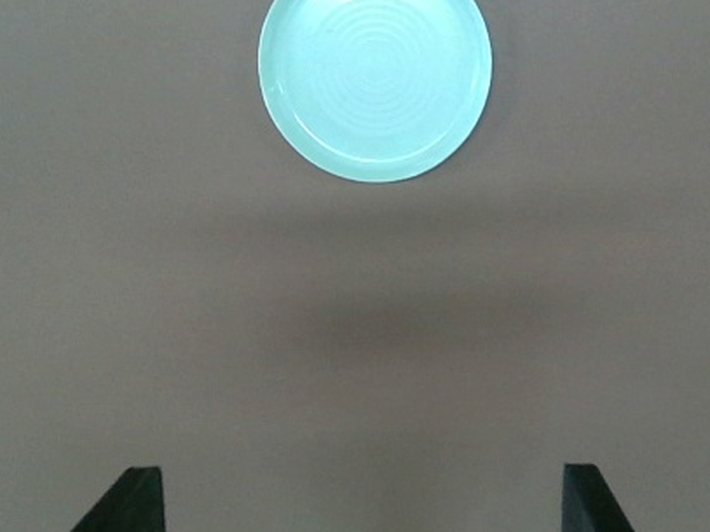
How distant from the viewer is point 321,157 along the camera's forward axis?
557 millimetres

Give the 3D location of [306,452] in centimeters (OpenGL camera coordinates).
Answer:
(-4.5, -17.6, -65.5)

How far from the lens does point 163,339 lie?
635mm

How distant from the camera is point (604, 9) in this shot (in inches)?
20.01

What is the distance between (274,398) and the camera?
0.641m

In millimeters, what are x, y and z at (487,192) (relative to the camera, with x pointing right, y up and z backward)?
(112, 62, -563)

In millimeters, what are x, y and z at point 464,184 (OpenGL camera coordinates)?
(93, 69, -563)

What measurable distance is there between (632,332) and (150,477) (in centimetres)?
52.1

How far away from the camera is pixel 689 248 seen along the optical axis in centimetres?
55.3

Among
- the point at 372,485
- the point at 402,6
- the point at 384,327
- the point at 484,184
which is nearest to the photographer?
the point at 402,6

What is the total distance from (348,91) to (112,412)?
375 millimetres

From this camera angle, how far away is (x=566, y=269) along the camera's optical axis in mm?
573

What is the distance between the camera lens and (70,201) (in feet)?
1.984

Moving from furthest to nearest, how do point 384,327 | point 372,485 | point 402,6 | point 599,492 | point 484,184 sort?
1. point 372,485
2. point 384,327
3. point 484,184
4. point 402,6
5. point 599,492

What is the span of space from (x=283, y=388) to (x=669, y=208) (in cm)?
37.6

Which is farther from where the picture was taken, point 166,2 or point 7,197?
point 7,197

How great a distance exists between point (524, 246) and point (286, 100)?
0.234 m

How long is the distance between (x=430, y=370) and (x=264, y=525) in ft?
0.760

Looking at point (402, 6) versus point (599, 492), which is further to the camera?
point (402, 6)

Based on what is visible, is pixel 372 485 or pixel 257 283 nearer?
pixel 257 283

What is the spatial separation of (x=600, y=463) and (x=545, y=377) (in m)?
0.103

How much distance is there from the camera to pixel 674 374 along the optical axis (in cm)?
59.0

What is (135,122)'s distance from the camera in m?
0.578
